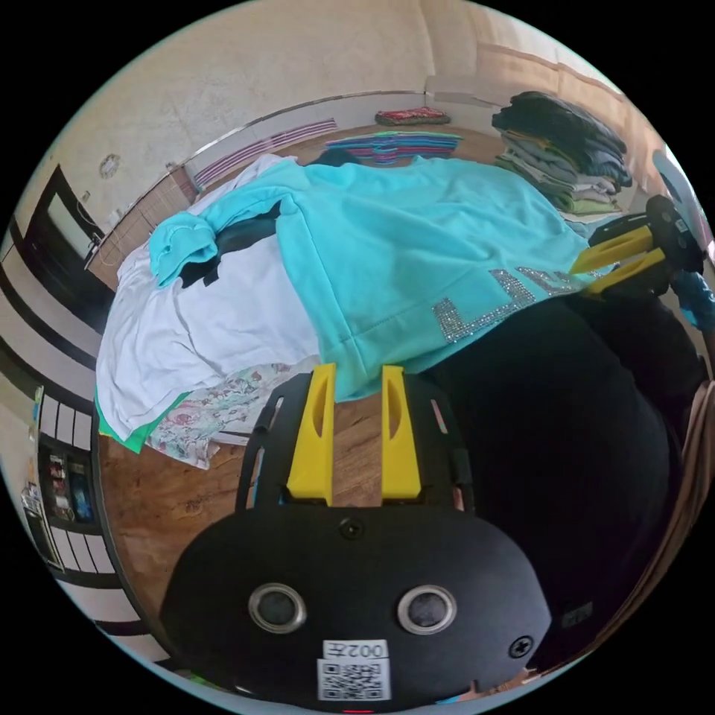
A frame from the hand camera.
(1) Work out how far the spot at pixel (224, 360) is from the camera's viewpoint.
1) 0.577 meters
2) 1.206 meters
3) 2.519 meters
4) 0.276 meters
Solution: 4)
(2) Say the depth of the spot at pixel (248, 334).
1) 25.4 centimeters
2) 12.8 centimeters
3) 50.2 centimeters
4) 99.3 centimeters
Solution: 1)
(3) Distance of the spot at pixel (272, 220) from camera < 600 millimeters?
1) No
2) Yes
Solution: 2)
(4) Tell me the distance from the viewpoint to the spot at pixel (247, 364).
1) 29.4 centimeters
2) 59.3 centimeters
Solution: 1)
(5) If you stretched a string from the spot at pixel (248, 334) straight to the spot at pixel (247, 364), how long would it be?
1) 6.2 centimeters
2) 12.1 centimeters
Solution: 1)
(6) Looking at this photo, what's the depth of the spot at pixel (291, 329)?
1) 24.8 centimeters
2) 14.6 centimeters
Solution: 1)
